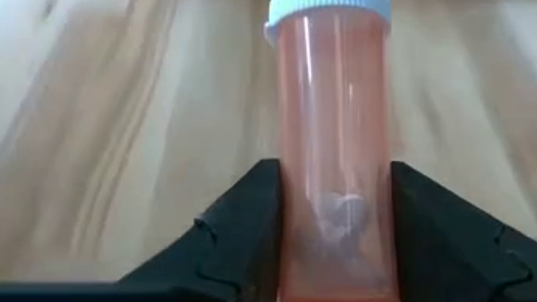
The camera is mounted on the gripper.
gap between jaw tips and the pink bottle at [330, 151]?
About 0.017 metres.
